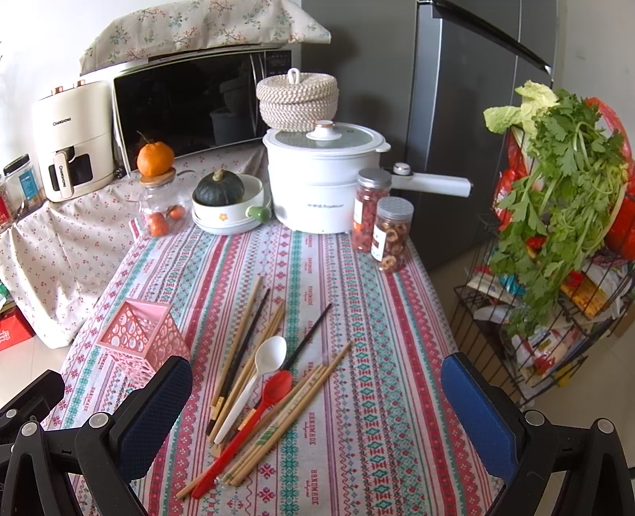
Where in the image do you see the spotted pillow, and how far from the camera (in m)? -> I don't see the spotted pillow anywhere in the frame.
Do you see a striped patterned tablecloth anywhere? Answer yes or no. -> yes
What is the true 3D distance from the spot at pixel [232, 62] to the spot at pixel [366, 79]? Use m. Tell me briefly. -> Just about 0.368 metres.
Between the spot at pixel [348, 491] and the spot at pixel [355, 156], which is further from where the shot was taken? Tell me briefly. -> The farther one is the spot at pixel [355, 156].
